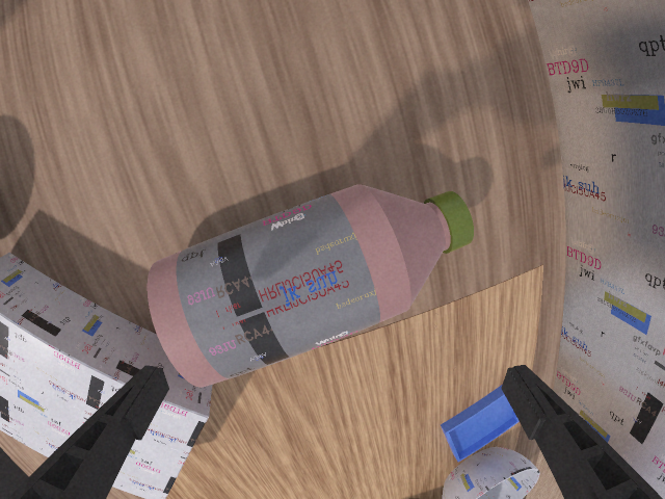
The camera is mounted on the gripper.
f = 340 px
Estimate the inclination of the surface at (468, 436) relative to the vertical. 90°
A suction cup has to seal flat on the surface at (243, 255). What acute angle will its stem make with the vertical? 55°
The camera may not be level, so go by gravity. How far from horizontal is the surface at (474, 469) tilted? 71°
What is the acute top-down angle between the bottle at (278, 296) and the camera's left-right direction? 18°
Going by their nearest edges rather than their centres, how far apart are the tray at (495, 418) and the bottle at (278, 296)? 16.9 cm
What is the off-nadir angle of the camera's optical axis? 22°
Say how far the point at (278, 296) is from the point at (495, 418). 28.4 cm
